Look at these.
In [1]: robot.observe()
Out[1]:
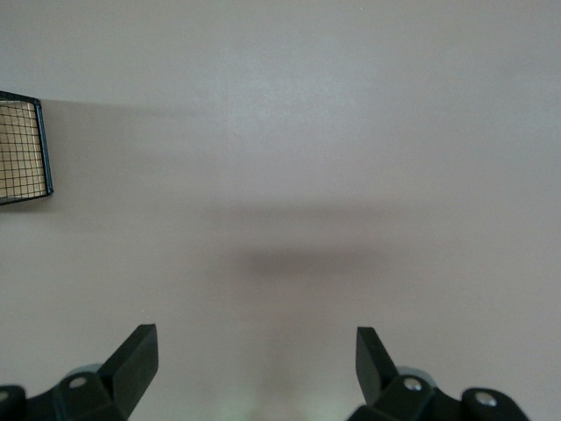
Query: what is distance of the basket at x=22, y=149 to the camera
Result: Approx. 53.1 centimeters
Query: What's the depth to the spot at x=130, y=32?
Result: Approx. 52.6 centimeters
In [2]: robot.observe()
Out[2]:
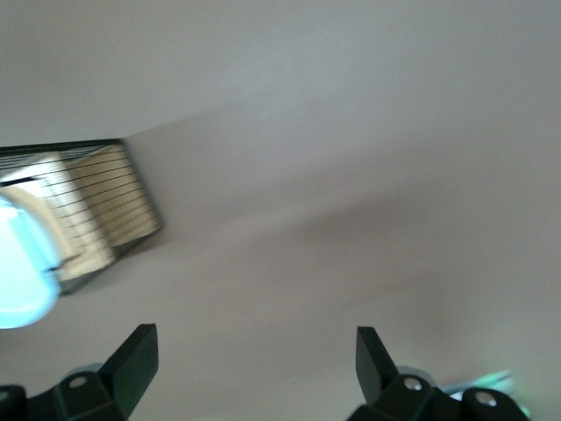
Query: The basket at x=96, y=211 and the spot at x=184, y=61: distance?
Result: Approx. 25.5 centimeters
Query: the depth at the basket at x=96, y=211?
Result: Approx. 43.0 centimeters
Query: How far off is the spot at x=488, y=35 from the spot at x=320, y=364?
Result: Approx. 59.1 centimeters
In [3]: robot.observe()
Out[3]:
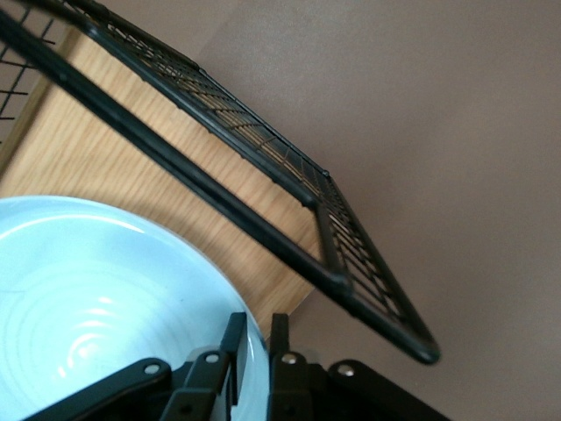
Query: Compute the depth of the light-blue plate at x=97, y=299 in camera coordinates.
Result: Approx. 15.6 centimeters
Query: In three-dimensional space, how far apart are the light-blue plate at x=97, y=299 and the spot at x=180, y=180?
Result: Approx. 11.3 centimeters
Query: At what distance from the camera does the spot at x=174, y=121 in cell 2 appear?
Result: Approx. 53.2 centimeters
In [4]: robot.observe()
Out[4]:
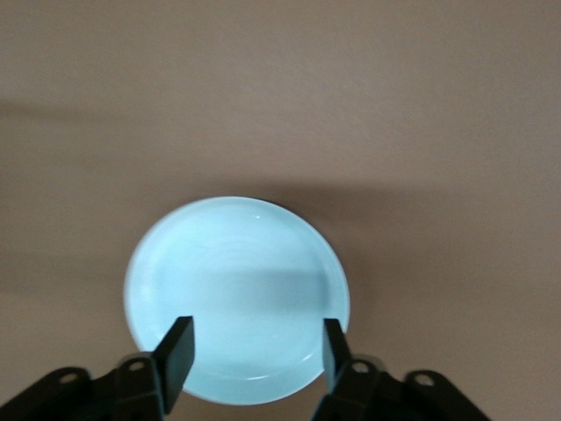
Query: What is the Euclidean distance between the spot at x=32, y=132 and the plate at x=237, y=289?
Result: Approx. 21.8 centimeters
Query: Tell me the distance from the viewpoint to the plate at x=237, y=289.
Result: Approx. 29.6 centimeters
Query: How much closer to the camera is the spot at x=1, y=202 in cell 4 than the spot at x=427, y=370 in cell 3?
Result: 5.8 centimeters
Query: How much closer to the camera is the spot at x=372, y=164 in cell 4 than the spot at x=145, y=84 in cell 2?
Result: 24.9 centimeters
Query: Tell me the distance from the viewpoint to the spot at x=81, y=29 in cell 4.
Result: Approx. 26.7 centimeters
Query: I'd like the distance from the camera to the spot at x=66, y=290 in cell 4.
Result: Approx. 30.7 centimeters
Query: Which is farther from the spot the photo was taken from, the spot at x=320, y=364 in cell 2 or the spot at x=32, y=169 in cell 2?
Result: The spot at x=320, y=364 in cell 2
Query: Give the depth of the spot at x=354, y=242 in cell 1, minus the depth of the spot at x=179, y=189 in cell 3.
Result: 43.9 centimeters
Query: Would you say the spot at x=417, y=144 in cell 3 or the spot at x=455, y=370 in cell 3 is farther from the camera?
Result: The spot at x=455, y=370 in cell 3
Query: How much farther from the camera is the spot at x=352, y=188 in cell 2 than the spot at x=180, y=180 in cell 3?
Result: 46.1 centimeters
